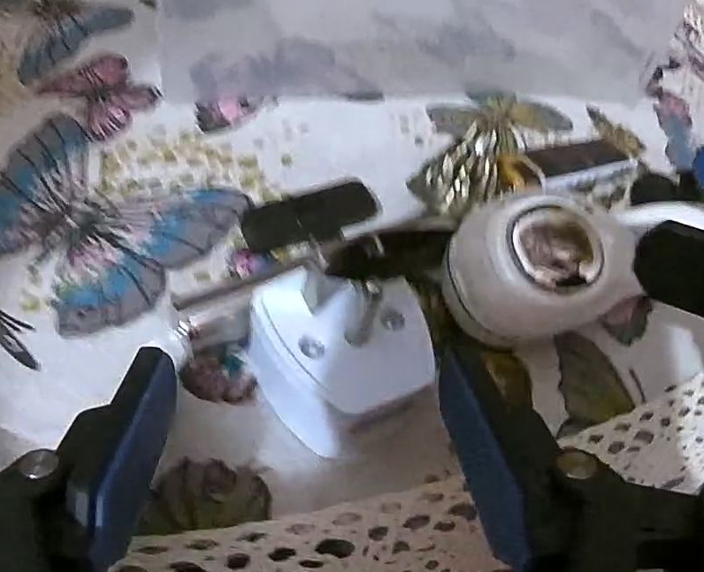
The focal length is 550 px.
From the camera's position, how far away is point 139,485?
0.085 metres

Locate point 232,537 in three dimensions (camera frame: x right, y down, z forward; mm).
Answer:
(-25, 56, 109)

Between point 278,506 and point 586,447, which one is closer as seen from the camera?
point 278,506

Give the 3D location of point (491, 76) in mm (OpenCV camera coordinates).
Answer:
(65, -93, 228)

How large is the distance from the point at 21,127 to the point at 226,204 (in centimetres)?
8.8

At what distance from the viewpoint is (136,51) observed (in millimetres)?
207

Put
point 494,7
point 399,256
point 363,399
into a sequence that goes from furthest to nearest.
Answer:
point 494,7, point 399,256, point 363,399

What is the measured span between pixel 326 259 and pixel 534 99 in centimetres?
17.7

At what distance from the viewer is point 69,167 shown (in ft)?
0.533

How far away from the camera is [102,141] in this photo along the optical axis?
0.172 metres

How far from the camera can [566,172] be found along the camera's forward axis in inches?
7.78

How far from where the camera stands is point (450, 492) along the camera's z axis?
125 mm

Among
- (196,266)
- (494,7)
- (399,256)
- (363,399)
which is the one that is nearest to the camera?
(363,399)

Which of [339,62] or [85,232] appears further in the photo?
[339,62]

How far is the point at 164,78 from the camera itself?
0.180 m

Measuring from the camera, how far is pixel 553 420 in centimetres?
14.2

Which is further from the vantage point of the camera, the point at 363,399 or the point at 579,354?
the point at 579,354

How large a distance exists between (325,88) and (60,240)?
12.0 centimetres

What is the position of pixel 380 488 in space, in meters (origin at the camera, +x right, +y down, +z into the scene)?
(0.007, 0.048, 0.123)

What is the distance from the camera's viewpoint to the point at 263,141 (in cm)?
18.8

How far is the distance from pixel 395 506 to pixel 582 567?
0.226ft

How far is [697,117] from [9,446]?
0.374m
